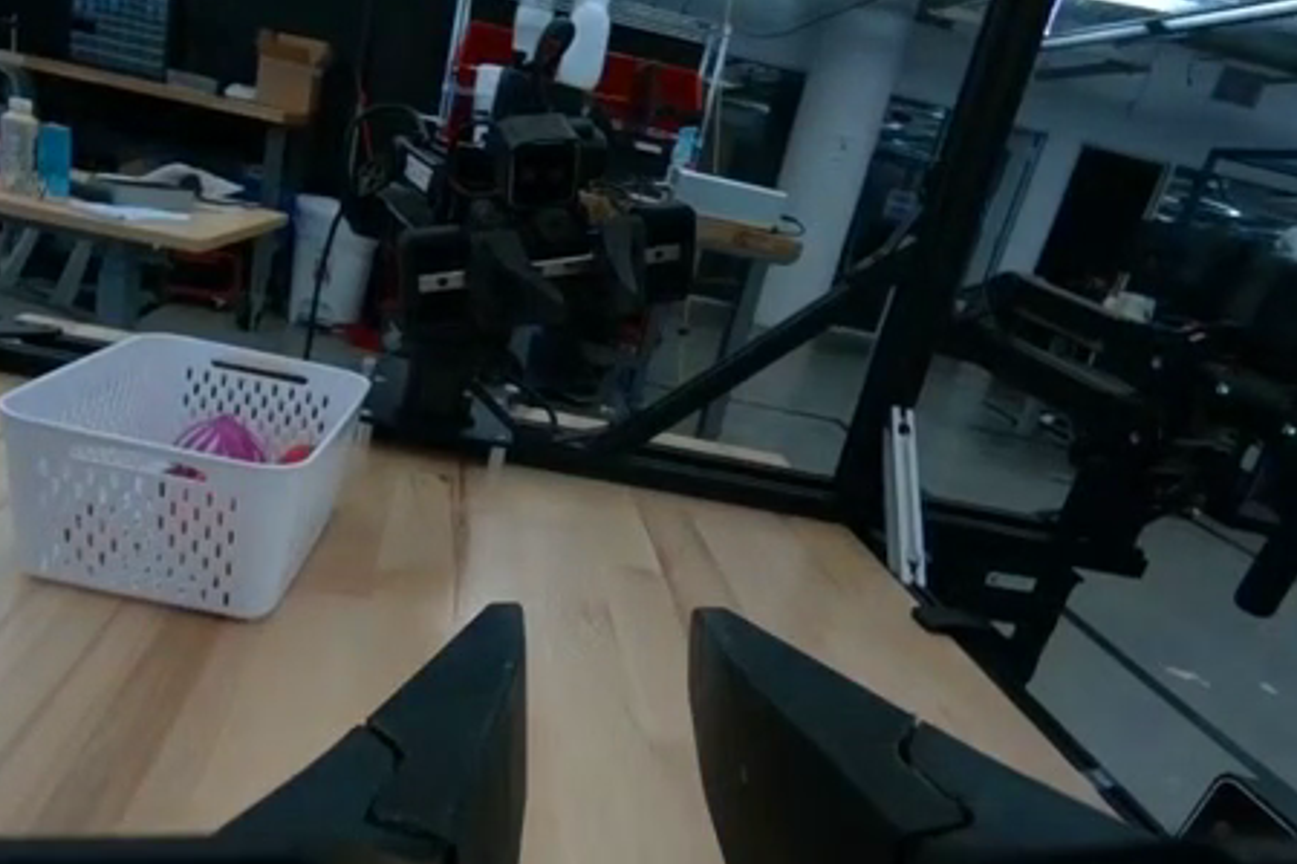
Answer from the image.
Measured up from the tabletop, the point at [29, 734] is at 0 cm.
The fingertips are 20 cm off the tabletop.
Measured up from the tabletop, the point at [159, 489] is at 6 cm.
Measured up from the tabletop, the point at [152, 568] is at 2 cm.
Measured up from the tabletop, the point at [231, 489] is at 7 cm.
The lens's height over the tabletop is 25 cm.
